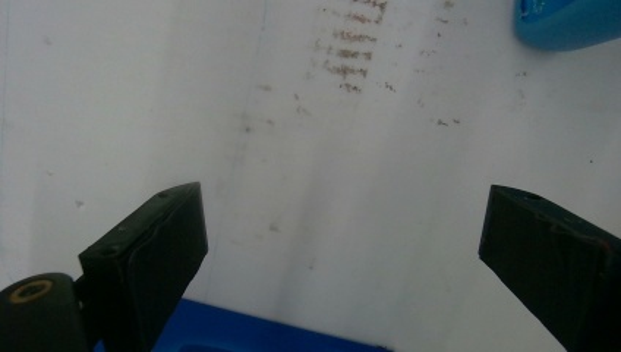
Question: what depth is the bottle at 564,22 at
Report lengths in m.
Answer: 0.169 m

Question: So how far away from us is point 443,87 in this picture? Report lengths in m.
Answer: 0.216 m

Question: Estimate the distance from the camera to point 481,225. Report lengths in m.
Answer: 0.233 m

Question: Estimate how far point 167,166 lies from the bottle at 564,22 in the physical scene. Report lengths in m.
Answer: 0.265 m

Question: Give me the depth of point 24,305. Report lengths in m.
Answer: 0.055 m

Question: Camera distance of point 374,203? Report lengths in m.
Answer: 0.235 m

Question: How far from the camera would you say point 421,185 is? Report lengths in m.
Answer: 0.230 m

Question: distance from camera to point 82,94? Report lengths in m.
Answer: 0.233 m

